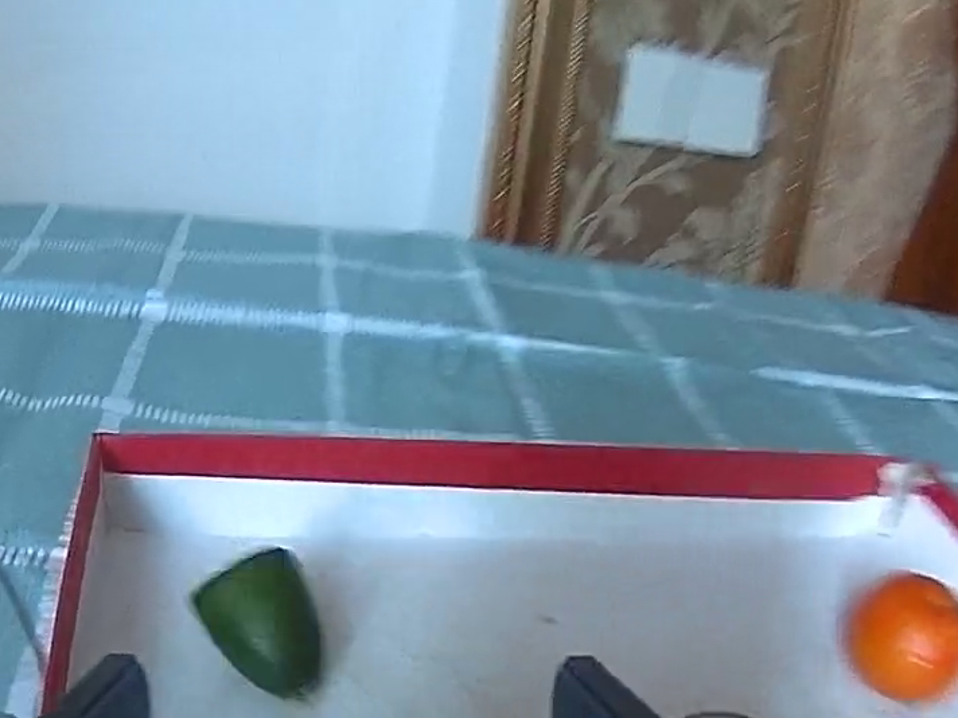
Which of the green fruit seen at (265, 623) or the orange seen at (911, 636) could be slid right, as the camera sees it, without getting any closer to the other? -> The orange.
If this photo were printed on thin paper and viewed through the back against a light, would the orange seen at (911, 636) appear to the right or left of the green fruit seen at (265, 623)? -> Left.
